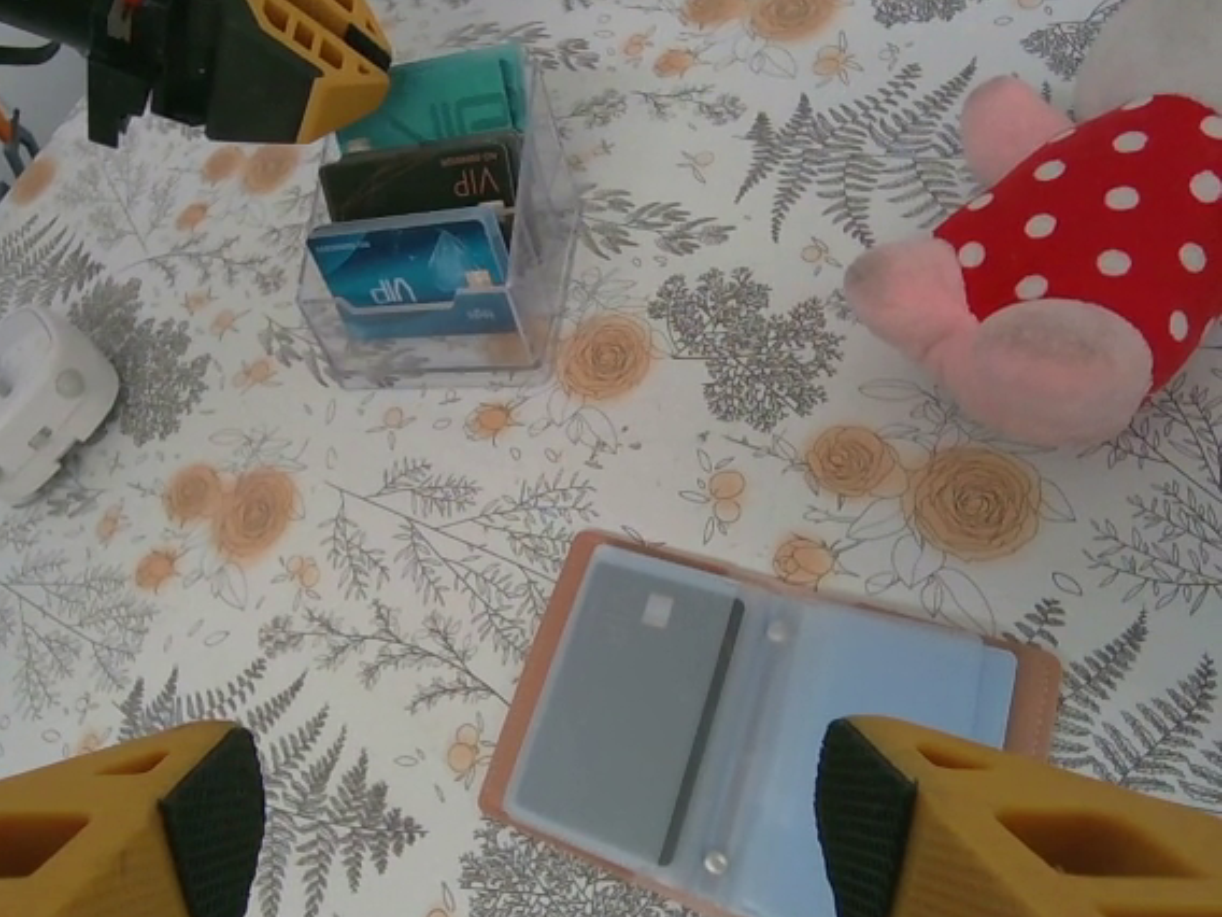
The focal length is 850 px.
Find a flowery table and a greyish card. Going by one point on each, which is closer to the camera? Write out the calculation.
Flowery table: at (386, 522), depth ≈ 35.7 cm
Greyish card: at (646, 692), depth ≈ 27.7 cm
Compare the depths: 27.7 < 35.7
Closer to the camera: greyish card
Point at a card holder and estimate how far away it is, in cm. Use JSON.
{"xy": [848, 666], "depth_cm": 25.4}
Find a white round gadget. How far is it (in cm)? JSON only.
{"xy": [20, 390], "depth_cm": 40.8}
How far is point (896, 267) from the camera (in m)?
0.256
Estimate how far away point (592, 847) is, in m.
0.264
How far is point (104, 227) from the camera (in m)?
0.529
